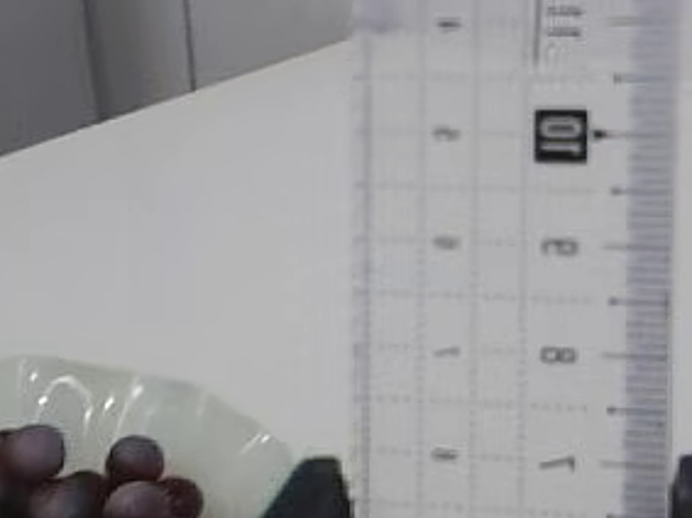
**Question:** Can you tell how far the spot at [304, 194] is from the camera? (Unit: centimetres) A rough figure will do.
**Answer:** Approx. 75 cm.

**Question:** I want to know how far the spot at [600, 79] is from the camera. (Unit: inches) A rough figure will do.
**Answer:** Approx. 4 in.

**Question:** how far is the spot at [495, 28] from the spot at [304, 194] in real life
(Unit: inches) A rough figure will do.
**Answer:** Approx. 25 in.

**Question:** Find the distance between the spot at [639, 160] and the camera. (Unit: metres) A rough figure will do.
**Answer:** Approx. 0.11 m.

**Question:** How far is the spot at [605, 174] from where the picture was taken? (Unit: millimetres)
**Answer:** Approx. 110 mm.

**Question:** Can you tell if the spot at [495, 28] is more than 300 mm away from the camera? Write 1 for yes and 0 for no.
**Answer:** 0

